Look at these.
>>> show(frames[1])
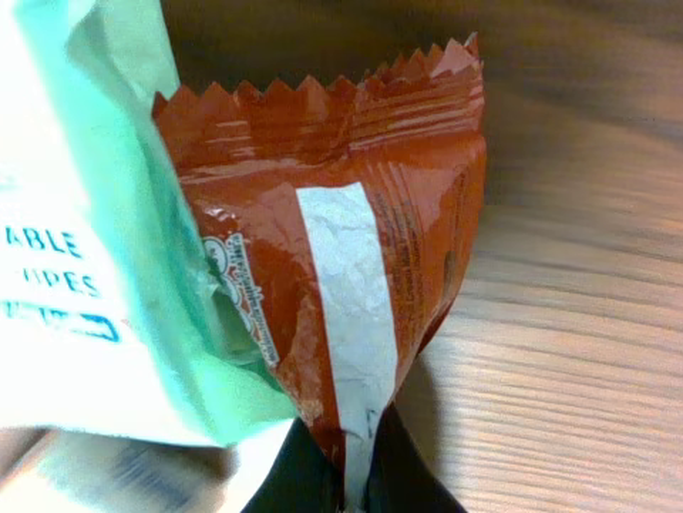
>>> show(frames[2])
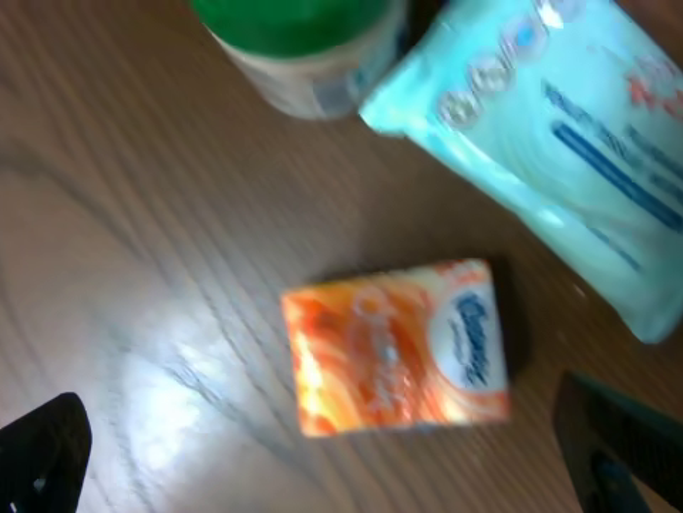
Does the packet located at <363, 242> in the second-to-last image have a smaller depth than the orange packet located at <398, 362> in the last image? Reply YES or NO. YES.
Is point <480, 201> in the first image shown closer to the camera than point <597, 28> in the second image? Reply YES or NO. YES.
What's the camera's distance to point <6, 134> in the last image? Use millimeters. 203 mm.
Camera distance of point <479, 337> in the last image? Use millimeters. 154 mm.
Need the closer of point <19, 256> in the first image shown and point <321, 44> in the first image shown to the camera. Point <321, 44> in the first image shown.
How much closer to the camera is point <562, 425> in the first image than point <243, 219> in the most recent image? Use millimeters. 74 mm.
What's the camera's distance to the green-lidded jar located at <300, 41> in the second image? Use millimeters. 118 mm.
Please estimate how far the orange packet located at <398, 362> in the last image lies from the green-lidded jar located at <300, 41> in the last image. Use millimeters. 103 mm.
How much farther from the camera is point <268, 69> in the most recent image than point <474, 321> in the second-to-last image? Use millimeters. 30 mm.
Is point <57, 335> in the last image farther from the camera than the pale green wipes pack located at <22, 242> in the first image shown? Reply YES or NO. YES.
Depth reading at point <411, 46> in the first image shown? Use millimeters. 74 mm.
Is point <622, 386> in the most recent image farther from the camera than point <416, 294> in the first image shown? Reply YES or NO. YES.
